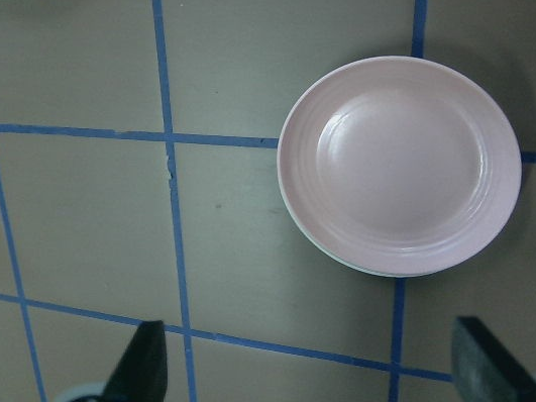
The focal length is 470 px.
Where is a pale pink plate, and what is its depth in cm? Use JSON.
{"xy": [400, 167], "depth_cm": 42.3}
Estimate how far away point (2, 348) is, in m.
0.667
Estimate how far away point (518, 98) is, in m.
0.386
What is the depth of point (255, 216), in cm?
48.9
